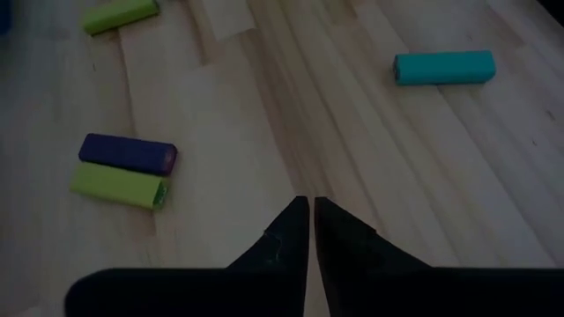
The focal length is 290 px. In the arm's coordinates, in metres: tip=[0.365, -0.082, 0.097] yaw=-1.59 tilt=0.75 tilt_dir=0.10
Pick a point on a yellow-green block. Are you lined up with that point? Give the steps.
Yellow-green block: at (124, 186)
Going straight down, the gripper lands at: (315, 241)
Error right in the image ≈ -0.143 m
Error up in the image ≈ 0.040 m
Image right, in the arm's axes = (cos(yaw), sin(yaw)) = (cos(-1.59), sin(-1.59)) = (-0.019, -1.000)
Image up, in the arm's axes = (-sin(yaw), cos(yaw)) = (1.000, -0.019)
Move = error right · image right + error up · image up = -0.143 · (-0.019, -1.000) + 0.040 · (1.000, -0.019) = (0.043, 0.142) m
Goal = tip + move = (0.365, -0.082) + (0.043, 0.142) = (0.408, 0.060) m
Length of the move = √(0.043² + 0.142²) = 0.148 m
Lined up (within 0.02 m)? 0.148 ≥ 0.02, so no
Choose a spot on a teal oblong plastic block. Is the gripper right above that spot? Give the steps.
Teal oblong plastic block: at (449, 67)
Going straight down, the gripper lands at: (315, 241)
Error right in the image ≈ 0.114 m
Error up in the image ≈ 0.133 m
Image right, in the arm's axes = (cos(yaw), sin(yaw)) = (cos(-1.59), sin(-1.59)) = (-0.019, -1.000)
Image up, in the arm's axes = (-sin(yaw), cos(yaw)) = (1.000, -0.019)
Move = error right · image right + error up · image up = 0.114 · (-0.019, -1.000) + 0.133 · (1.000, -0.019) = (0.131, -0.117) m
Goal = tip + move = (0.365, -0.082) + (0.131, -0.117) = (0.496, -0.199) m
Length of the move = √(0.131² + (-0.117)²) = 0.176 m
Lined up (within 0.02 m)? 0.176 ≥ 0.02, so no
